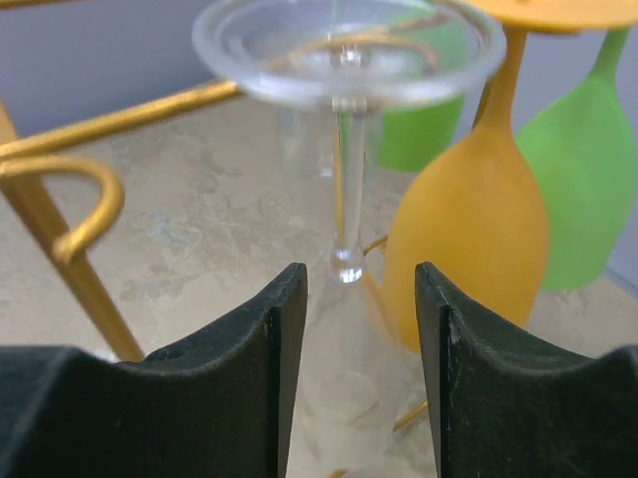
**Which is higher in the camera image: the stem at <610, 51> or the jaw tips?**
The stem at <610, 51>

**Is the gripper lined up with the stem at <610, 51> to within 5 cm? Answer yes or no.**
No

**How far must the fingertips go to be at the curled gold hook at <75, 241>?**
0.095 m

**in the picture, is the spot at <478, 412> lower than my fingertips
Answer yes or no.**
Yes

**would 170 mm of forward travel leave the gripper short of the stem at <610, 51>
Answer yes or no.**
No

